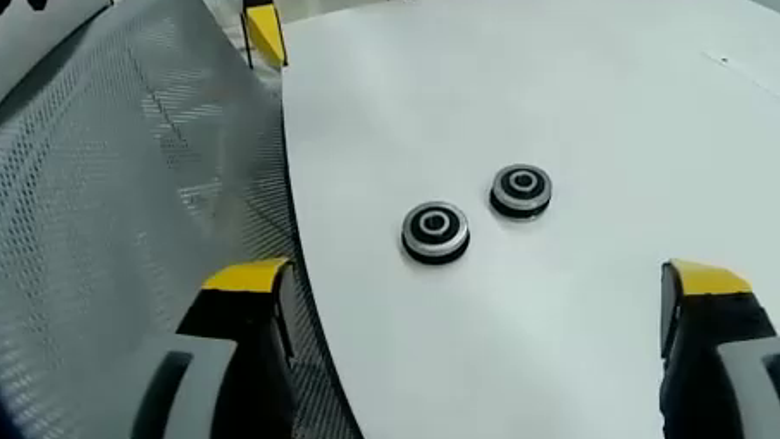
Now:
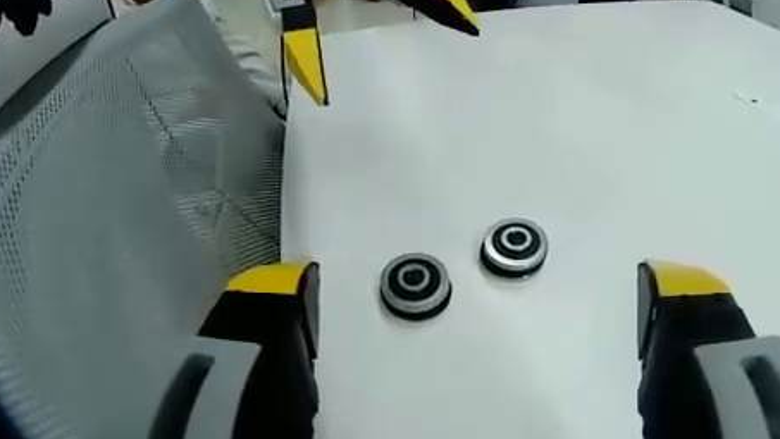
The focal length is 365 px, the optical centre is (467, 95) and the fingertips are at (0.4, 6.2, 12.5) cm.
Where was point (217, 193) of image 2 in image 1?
[220, 180]
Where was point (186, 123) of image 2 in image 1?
[189, 108]
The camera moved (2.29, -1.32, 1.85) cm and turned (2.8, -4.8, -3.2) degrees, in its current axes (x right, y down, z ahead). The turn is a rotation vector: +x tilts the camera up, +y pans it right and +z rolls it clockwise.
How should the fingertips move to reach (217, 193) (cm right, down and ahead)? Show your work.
Same point in image 1: (220, 180)
Lens distortion: too large to triangulate
Depth ≈ 23.3 cm
Right of the camera ≈ -19.9 cm
Down from the camera ≈ 7.8 cm
From the fingertips = (right, down, depth) - fingertips = (-19.9, 7.8, 23.3) - (0.4, 6.2, 12.5) = (-20.3, 1.6, 10.8) cm
Between the fingers? no
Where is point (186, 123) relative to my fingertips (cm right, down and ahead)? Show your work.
Same point in image 1: (189, 108)
Lens distortion: too large to triangulate
Depth ≈ 23.2 cm
Right of the camera ≈ -22.9 cm
Down from the camera ≈ 2.3 cm
From the fingertips = (right, down, depth) - fingertips = (-22.9, 2.3, 23.2) - (0.4, 6.2, 12.5) = (-23.3, -3.9, 10.7) cm
Between the fingers? no
